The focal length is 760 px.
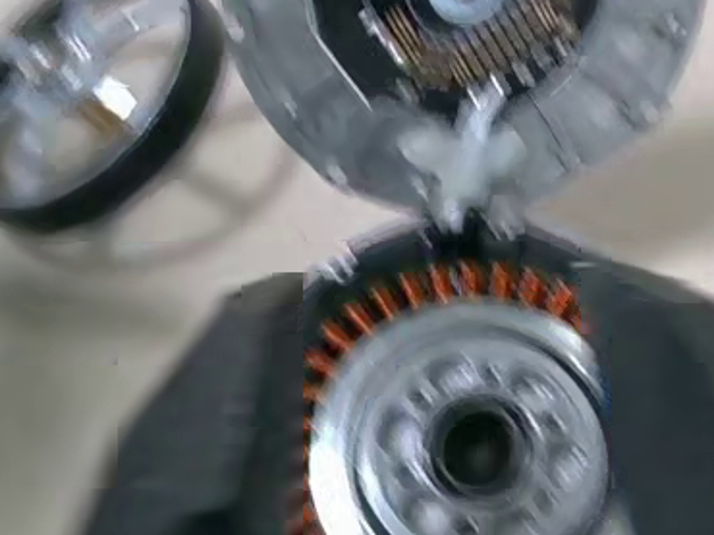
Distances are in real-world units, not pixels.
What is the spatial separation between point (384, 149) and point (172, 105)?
0.058 m

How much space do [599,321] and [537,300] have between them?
0.054 metres

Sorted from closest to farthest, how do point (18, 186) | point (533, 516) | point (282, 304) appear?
point (282, 304)
point (533, 516)
point (18, 186)

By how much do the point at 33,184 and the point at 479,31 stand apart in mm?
113

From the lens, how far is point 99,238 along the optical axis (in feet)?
0.701

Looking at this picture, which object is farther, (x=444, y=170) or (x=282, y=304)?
(x=444, y=170)

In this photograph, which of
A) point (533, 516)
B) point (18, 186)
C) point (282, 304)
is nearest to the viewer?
point (282, 304)

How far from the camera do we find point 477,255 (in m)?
0.154

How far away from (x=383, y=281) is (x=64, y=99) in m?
0.104

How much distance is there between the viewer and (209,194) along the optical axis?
0.214 meters

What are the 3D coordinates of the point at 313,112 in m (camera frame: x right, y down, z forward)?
(-0.008, -0.030, 0.147)

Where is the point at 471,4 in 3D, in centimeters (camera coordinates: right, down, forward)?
(2.2, -5.1, 14.3)

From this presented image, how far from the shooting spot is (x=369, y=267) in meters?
0.155

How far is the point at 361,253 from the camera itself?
156 mm

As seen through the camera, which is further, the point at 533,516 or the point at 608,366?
the point at 533,516

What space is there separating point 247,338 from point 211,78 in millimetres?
123

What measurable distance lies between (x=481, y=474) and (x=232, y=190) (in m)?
0.109

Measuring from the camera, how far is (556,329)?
0.146 m

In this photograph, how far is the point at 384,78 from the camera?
14.7 centimetres

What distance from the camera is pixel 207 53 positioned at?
186 mm

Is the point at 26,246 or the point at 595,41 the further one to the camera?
the point at 26,246

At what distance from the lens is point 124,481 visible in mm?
64

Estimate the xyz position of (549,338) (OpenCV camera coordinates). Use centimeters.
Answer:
(3.6, 1.3, 14.6)
